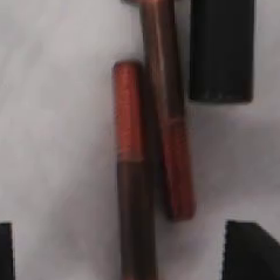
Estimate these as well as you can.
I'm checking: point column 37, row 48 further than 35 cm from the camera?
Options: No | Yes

No

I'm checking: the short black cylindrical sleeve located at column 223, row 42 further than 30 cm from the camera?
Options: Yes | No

No

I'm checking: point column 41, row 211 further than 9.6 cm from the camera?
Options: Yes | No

Yes

